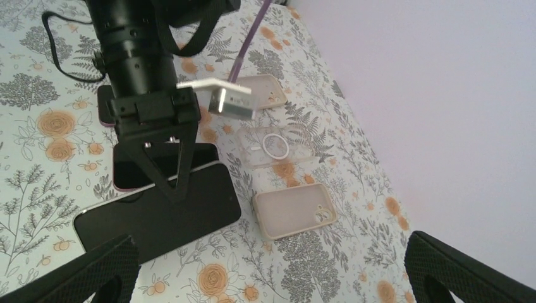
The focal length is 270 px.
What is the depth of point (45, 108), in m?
0.358
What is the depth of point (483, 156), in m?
0.461
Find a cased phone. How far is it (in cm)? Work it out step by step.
Pixel: (294, 209)
Endpoints: (289, 187), (301, 231)
Size in the image = √((301 - 289)² + (231 - 187)²) = 46 px
Actual size ≈ 7.6 cm
Distance = focal length × actual size / size in the image = 270 × 7.6 / 46 = 44.6 cm
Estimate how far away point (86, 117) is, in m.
0.377
